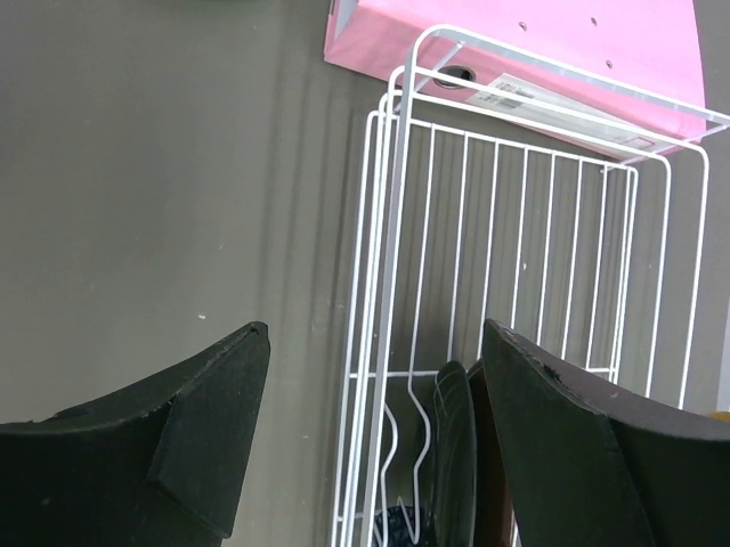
farther item, pixel x=524, y=279 vs pixel x=303, y=199	pixel x=524, y=279
camera-to-pixel x=26, y=101 distance (inches)	10.2
distance from camera to pixel x=129, y=292 (inches)	11.2
nearer of pixel x=148, y=270 and pixel x=610, y=356	pixel x=148, y=270
pixel x=148, y=270 ↔ pixel x=610, y=356 distance (inches)	16.7
pixel x=380, y=38 depth value (inches)	11.0
direct distance pixel x=380, y=38–pixel x=303, y=199 (inches)	4.6
